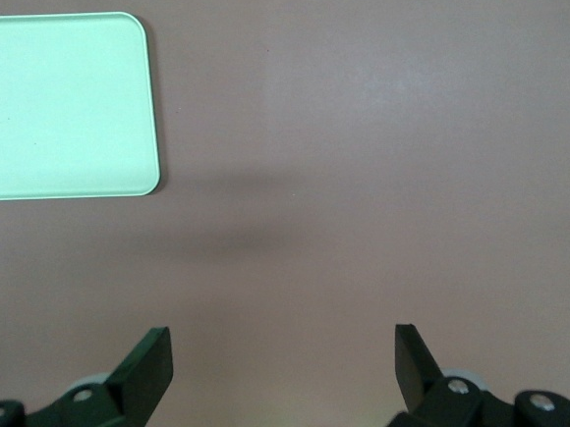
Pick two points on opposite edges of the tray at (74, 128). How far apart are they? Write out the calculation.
Real size ≈ 26.9 cm
Edges: (70, 14), (76, 197)
Size in pixels = √((76 − 70)² + (197 − 14)²) = 183 px
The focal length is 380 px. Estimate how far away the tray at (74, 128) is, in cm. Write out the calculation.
Depth = focal length × real size ÷ size in pixels = 380 × 26.9 ÷ 183 = 55.9 cm
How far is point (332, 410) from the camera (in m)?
0.650
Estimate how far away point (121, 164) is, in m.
0.580
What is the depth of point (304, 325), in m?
0.623
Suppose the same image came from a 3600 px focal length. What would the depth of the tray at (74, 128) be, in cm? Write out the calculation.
Depth = focal length × real size ÷ size in pixels = 3600 × 26.9 ÷ 183 = 529.2 cm
